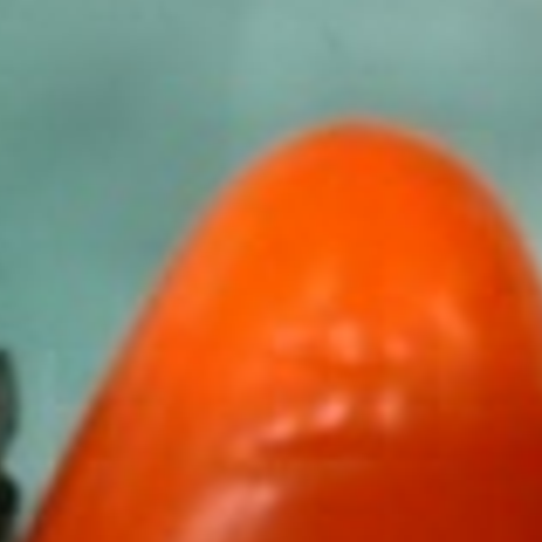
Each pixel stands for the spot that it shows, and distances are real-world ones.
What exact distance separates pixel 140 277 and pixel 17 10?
0.125 ft

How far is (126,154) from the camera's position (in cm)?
14.2

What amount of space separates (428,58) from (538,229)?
2.8 centimetres

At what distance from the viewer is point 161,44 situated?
0.458ft

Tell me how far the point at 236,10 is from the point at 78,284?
0.139 ft

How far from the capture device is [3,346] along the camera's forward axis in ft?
0.445

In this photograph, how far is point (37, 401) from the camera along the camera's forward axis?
135mm

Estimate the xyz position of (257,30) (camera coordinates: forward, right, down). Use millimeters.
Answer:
(140, -2, -32)

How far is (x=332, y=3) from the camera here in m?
0.140

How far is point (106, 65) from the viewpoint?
14.0cm

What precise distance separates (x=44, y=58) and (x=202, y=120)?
0.022 m

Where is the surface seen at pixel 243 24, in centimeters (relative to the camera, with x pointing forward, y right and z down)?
(13.9, -0.4, -3.3)

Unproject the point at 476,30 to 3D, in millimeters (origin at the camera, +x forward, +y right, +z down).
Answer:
(140, 27, -32)

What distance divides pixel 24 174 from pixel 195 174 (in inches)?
0.90

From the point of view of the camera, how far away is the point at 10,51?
0.135 metres

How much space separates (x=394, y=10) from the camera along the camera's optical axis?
0.459ft

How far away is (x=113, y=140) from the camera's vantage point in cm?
14.2
